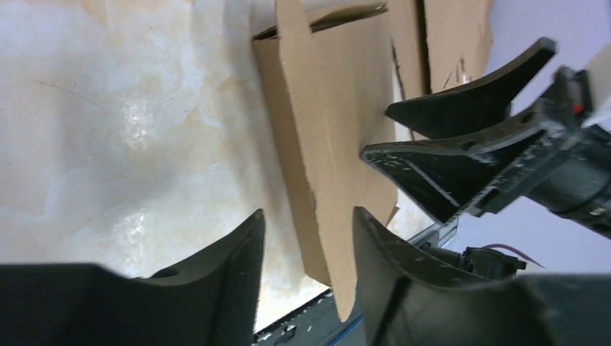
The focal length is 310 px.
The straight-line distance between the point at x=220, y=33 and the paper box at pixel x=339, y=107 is 3.3 inches.
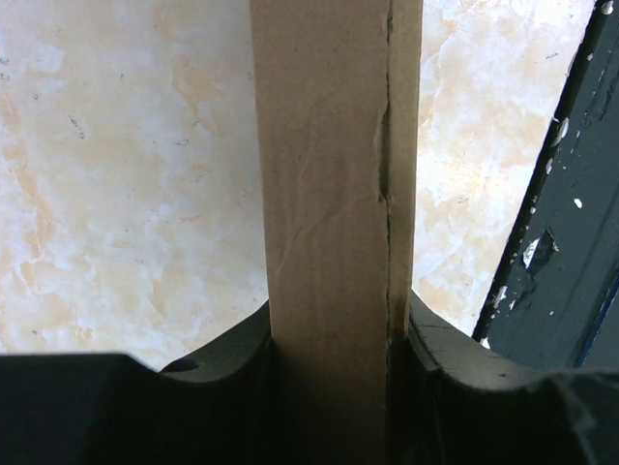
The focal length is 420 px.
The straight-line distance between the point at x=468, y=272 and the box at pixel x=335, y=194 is 6.6 inches.
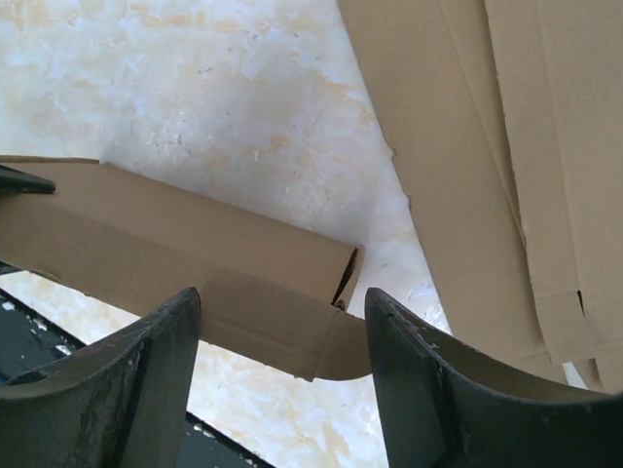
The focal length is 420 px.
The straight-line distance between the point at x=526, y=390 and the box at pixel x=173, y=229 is 6.2 inches.
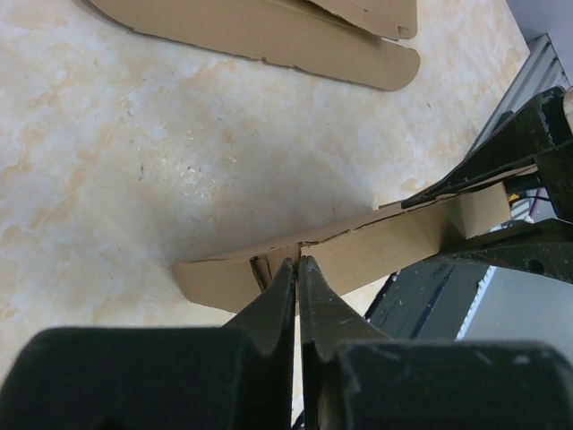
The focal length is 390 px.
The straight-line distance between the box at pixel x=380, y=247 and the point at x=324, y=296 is 4.1 inches.
